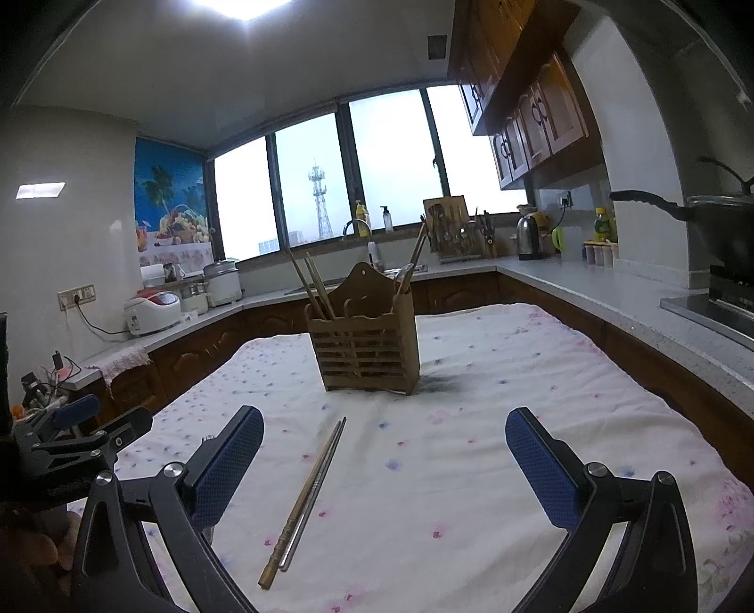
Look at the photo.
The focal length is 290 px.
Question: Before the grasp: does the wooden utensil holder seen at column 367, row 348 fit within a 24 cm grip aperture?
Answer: Yes.

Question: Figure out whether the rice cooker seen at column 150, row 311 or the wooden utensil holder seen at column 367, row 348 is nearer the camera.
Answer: wooden utensil holder

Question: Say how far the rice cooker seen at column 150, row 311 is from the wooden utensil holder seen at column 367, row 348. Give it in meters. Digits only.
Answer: 1.353

